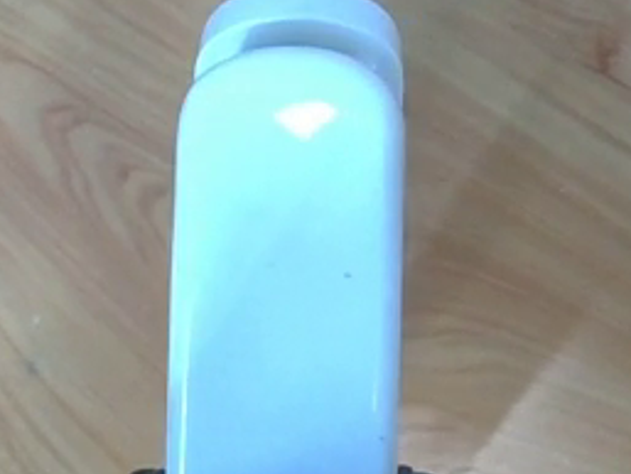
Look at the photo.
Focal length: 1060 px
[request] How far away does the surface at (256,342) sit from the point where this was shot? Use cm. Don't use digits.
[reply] Twelve centimetres
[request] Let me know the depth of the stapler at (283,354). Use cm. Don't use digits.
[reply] Twelve centimetres
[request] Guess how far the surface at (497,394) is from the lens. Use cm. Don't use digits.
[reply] Twenty-three centimetres
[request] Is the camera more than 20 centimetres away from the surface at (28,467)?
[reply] Yes
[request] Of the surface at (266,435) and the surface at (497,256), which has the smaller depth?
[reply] The surface at (266,435)
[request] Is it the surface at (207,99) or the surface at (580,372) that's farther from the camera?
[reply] The surface at (580,372)
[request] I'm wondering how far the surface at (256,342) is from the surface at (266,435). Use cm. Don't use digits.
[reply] One centimetre
